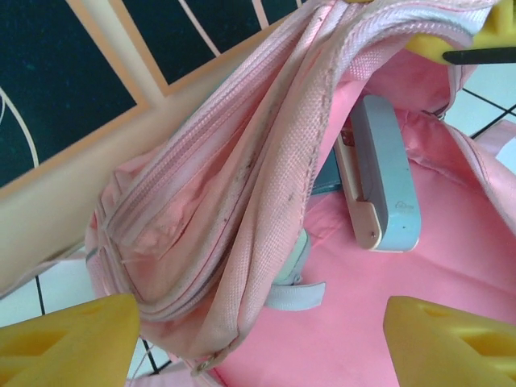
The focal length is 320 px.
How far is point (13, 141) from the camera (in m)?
0.33
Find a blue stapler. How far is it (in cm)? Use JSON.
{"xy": [387, 173], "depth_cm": 26.9}
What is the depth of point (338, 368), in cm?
24.1
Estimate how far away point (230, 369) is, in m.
0.27
